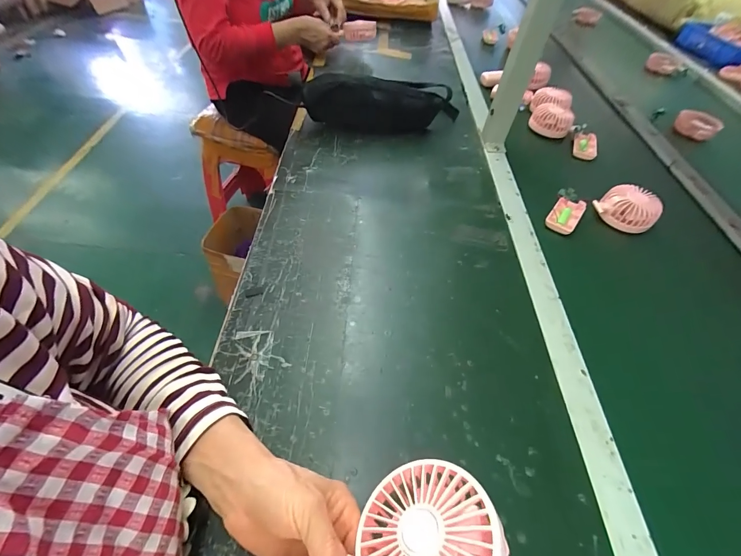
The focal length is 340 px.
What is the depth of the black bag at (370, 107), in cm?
70.7
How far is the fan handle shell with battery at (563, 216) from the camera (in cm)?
59.8
